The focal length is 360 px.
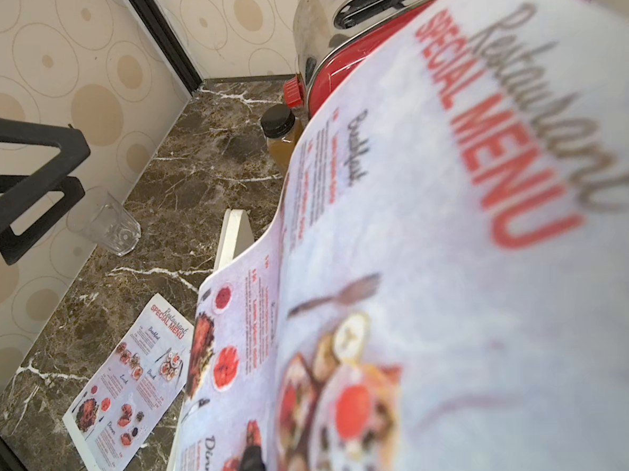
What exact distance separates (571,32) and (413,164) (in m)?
0.029

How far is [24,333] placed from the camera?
58.3cm

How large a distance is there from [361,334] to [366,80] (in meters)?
0.060

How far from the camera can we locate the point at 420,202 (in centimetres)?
6.7

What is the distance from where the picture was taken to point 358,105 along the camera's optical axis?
0.092 metres

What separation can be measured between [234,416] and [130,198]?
64.0cm

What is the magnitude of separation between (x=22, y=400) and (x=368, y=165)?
0.670 meters

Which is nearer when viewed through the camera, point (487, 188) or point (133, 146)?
point (487, 188)

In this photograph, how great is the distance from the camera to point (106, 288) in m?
0.551

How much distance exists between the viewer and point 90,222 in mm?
512

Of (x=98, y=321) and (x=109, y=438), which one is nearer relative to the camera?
(x=109, y=438)

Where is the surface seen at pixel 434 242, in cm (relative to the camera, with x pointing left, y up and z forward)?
(-1.9, -0.1, 6.2)

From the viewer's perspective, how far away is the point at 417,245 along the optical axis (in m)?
0.064

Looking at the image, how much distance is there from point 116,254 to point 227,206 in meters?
0.214

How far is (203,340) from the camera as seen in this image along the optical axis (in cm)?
15.7

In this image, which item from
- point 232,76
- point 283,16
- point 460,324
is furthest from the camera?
point 232,76

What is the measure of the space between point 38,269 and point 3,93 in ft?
0.917

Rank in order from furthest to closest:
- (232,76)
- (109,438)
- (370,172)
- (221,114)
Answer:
(232,76) > (221,114) > (109,438) > (370,172)

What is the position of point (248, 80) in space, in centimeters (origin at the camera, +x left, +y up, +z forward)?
(13.8, 29.1, 72.8)

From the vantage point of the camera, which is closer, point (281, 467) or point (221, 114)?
point (281, 467)

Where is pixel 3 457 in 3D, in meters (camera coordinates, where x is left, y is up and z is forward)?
(0.452, -0.301, 0.443)

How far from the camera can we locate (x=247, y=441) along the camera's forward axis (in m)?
0.110

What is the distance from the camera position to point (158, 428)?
1.314 feet
